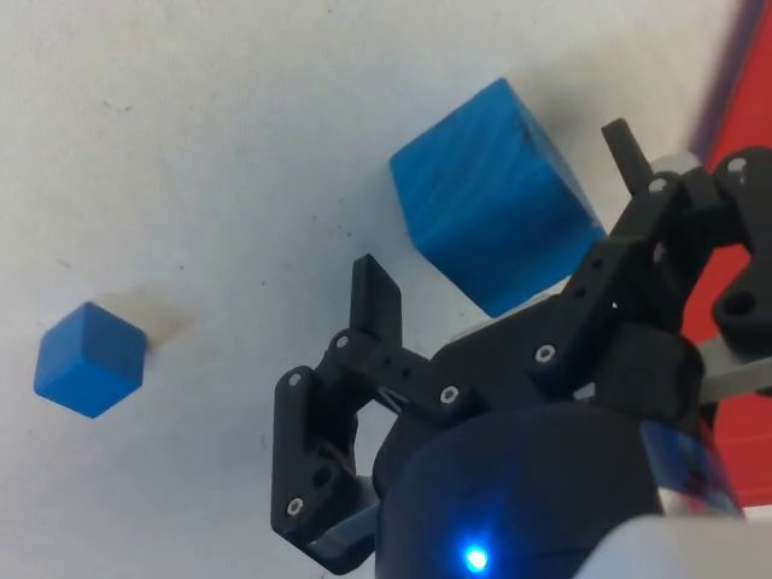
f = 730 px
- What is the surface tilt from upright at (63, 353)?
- 1°
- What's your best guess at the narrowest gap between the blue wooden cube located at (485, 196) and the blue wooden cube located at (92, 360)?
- 127 mm
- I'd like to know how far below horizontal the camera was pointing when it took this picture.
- 44°
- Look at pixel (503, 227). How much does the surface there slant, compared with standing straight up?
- 88°
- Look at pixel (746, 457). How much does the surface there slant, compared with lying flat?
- 21°
